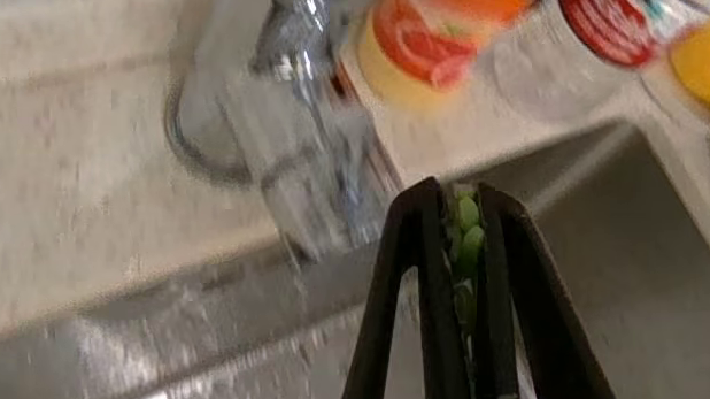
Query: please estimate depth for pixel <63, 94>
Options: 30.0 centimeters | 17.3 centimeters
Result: 30.0 centimeters
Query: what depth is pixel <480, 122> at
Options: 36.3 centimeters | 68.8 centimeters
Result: 36.3 centimeters
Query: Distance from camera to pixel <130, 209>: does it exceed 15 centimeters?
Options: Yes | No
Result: Yes
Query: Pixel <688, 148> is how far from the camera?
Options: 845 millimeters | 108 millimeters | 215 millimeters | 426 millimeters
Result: 426 millimeters
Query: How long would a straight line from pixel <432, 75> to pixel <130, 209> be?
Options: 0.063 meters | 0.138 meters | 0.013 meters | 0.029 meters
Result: 0.138 meters
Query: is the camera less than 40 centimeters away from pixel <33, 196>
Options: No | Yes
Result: Yes
